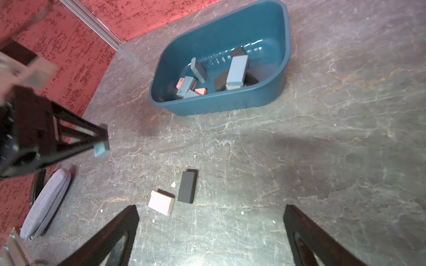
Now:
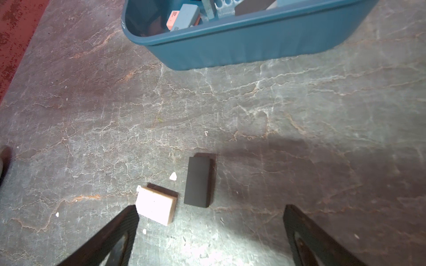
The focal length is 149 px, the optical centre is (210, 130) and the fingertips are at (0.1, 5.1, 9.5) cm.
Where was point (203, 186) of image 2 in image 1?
[189, 190]
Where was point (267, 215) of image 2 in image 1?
[225, 209]
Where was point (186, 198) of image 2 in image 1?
[179, 198]
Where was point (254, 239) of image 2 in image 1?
[217, 224]
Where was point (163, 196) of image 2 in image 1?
[166, 197]
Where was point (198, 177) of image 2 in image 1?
[186, 185]
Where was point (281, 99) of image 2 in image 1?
[239, 135]
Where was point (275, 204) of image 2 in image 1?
[230, 202]
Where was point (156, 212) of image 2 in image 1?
[161, 207]
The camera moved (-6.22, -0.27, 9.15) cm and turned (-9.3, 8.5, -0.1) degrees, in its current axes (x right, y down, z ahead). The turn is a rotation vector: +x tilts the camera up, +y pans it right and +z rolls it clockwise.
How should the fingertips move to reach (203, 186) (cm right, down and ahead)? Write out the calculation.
In image 1: (189, 190)
Lens distortion: small
Corrected for the turn = (189, 190) rotated by (9.3, -8.5, 0.1) degrees = (167, 165)
Disparity in x = 167 - 203 = -36 px
Pixels from centre = 167 - 210 = -43 px
Depth = (focal length * move right - pixels from centre * move ahead) / disparity = (149 * (-6.22) - (-43) * 9.15) / (-36) = (-926.78 - (-393.45)) / (-36) = -533.33 / (-36) = 14.8 cm
Right of the camera ≈ -0.6 cm
Down from the camera ≈ 5.1 cm
Offset = (right, down, depth) - fingertips = (-0.6, 5.1, 14.8) - (0.1, 5.1, 9.5) = (-0.7, 0.0, 5.3) cm
If I closed now, would that point be between the fingertips? no
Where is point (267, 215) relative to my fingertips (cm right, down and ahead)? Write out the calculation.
In image 1: (225, 209)
Lens distortion: small
Corrected for the turn = (225, 209) rotated by (9.3, -8.5, 0.1) degrees = (202, 180)
Disparity in x = 202 - 267 = -65 px
Pixels from centre = 202 - 210 = -8 px
Depth = (focal length * move right - pixels from centre * move ahead) / disparity = (149 * (-6.22) - (-8) * 9.15) / (-65) = (-926.78 - (-73.2)) / (-65) = -853.58 / (-65) = 13.1 cm
Right of the camera ≈ 5.0 cm
Down from the camera ≈ 7.0 cm
Offset = (right, down, depth) - fingertips = (5.0, 7.0, 13.1) - (0.1, 5.1, 9.5) = (4.9, 1.9, 3.6) cm
If I closed now, would that point be between the fingertips? no
